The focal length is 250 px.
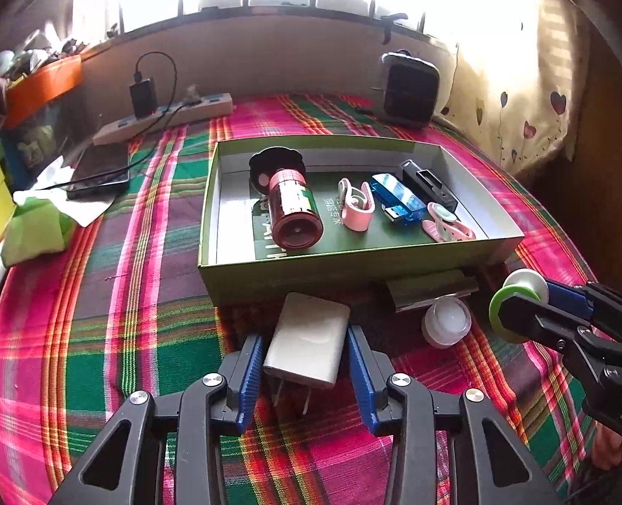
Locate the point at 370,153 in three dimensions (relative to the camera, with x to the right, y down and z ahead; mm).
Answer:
(60, -101, 238)

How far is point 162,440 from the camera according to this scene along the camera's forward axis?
0.055 meters

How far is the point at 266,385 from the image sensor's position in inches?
4.26

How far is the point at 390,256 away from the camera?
128mm

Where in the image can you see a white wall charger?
(309, 340)

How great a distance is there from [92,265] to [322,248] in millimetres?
180

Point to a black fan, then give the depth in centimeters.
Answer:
(411, 91), 33.8 centimeters

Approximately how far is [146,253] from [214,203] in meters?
0.063

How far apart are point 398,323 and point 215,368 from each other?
10.4cm

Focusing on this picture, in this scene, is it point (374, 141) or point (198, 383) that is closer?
point (198, 383)

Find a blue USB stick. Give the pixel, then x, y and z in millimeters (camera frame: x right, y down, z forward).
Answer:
[397,197], at (70, -45, 193)

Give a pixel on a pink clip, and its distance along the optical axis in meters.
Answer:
(356, 201), 0.180 meters

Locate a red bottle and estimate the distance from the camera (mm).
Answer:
(297, 209), 143 mm

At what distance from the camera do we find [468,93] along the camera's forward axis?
1.548 feet

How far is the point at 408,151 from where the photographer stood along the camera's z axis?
246mm

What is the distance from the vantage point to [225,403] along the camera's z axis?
6.9cm

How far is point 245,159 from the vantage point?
0.707 feet

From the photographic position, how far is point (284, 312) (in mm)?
114

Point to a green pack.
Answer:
[35,234]

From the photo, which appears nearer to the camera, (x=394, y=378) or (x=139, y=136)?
(x=394, y=378)

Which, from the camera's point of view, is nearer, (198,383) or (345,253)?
(198,383)

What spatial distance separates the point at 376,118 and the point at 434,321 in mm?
396

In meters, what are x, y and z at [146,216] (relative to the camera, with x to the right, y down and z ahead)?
(-0.138, -0.032, 0.179)
